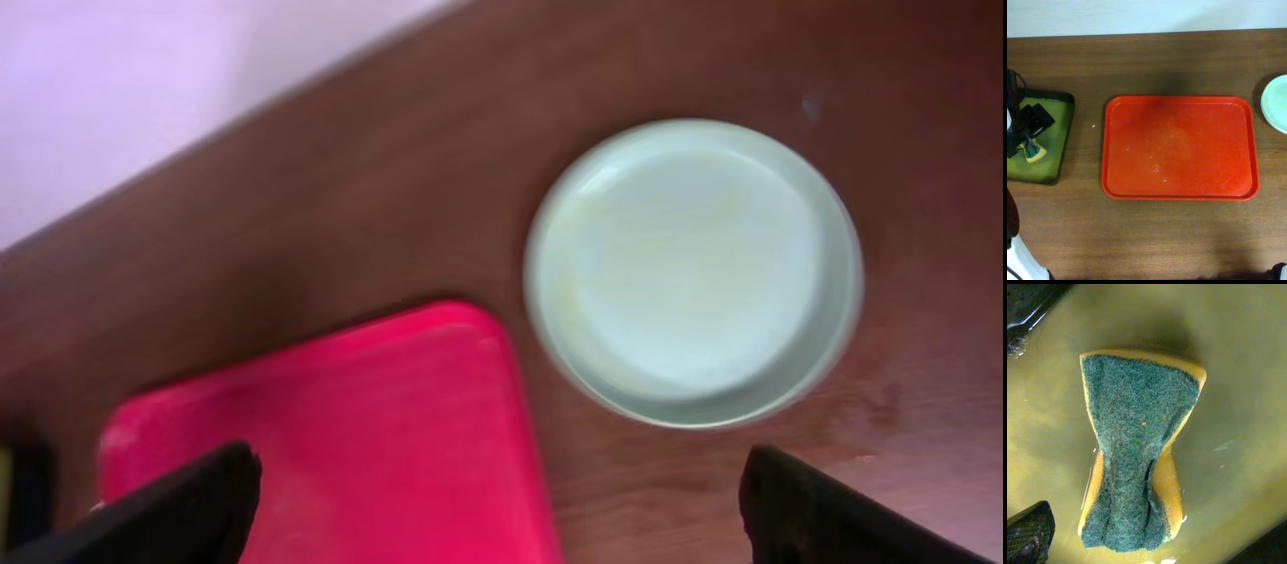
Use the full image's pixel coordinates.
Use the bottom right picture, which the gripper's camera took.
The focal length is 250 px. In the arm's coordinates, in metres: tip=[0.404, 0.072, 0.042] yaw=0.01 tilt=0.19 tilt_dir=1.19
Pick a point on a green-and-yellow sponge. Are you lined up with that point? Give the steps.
Green-and-yellow sponge: at (1134, 452)
Going straight down, the gripper lands at: (1172, 467)
Error right in the picture ≈ -0.018 m
Error up in the picture ≈ 0.017 m
Picture right, in the arm's axes = (cos(yaw), sin(yaw)) = (cos(0.01), sin(0.01)) = (1.000, 0.010)
Picture up, in the arm's axes = (-sin(yaw), cos(yaw)) = (-0.010, 1.000)
Move = error right × picture right + error up × picture up = -0.018 × (1.000, 0.010) + 0.017 × (-0.010, 1.000) = (-0.018, 0.017) m
Goal = tip + move = (0.404, 0.072) + (-0.018, 0.017) = (0.386, 0.089) m
Length of the move = √((-0.018)² + 0.017²) = 0.025 m
Lined up (within 0.02 m)? 0.025 ≥ 0.02, so no
